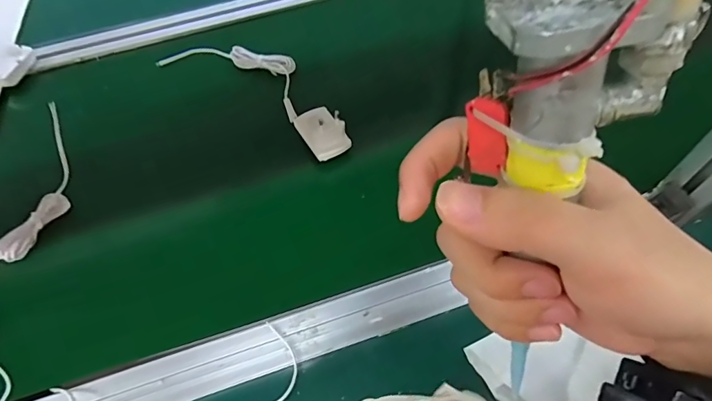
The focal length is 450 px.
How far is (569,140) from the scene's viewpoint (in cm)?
14.1

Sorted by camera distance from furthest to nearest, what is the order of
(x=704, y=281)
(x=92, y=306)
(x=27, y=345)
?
(x=92, y=306)
(x=27, y=345)
(x=704, y=281)

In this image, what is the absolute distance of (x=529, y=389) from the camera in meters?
0.329

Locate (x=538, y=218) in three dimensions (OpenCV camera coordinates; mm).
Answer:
(58, 6, 143)

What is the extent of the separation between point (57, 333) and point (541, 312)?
1.291 feet

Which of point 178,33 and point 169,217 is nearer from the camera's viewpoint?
point 169,217

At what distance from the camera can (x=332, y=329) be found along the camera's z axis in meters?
0.375

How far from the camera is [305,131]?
0.465m

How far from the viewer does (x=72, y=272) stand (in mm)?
420

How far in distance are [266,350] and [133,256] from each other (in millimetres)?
193

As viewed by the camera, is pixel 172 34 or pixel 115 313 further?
pixel 172 34

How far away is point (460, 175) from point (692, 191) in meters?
0.307

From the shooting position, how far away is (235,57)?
1.780 ft

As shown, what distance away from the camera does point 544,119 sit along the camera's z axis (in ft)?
0.452

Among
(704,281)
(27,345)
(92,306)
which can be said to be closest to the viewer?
(704,281)

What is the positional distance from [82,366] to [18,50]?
422 mm

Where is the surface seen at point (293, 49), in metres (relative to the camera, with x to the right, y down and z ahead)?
(-0.077, -0.186, 0.556)

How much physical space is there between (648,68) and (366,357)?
320 mm

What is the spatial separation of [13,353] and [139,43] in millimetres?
395

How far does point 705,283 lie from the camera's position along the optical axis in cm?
16.6

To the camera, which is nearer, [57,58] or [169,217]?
[169,217]

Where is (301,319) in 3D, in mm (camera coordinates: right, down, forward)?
(-45, 99, 374)

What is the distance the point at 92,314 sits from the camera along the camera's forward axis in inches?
16.25
